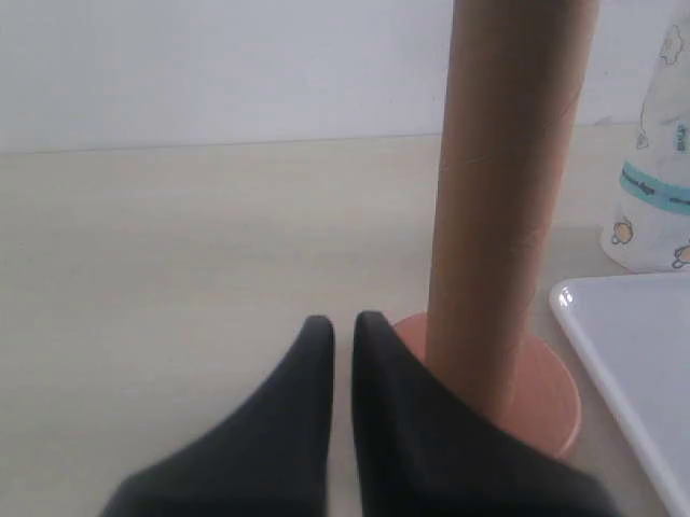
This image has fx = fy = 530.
remaining fingertip advance to the tray at <636, 367> ... 19.5 cm
L/R offset from the jaws to the tray at <636, 367> ... 18.9 cm to the right
gripper advance to level with the roll at <658, 162> ... 28.3 cm
TCP lateral offset to the roll at <658, 162> ... 22.8 cm to the right
